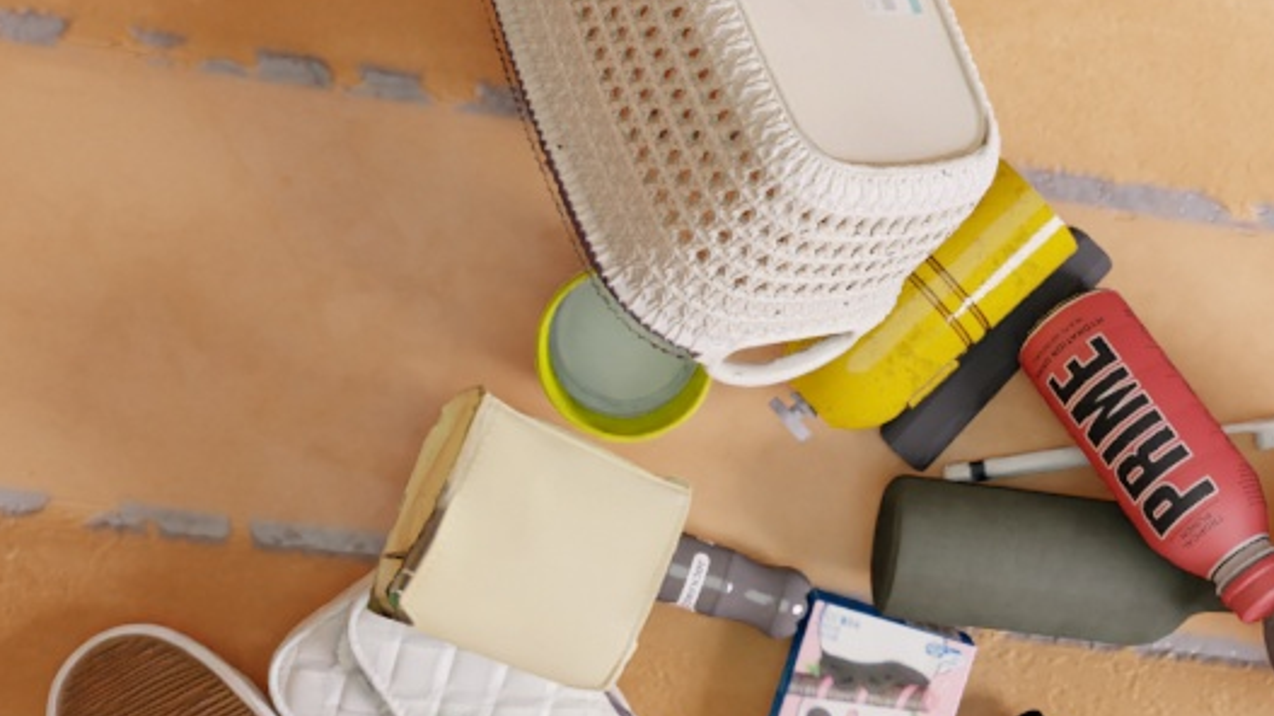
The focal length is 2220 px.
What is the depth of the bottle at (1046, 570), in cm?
111.0
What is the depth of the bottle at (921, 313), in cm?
109.0
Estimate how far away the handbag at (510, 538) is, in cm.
102.1
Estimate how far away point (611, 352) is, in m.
1.01
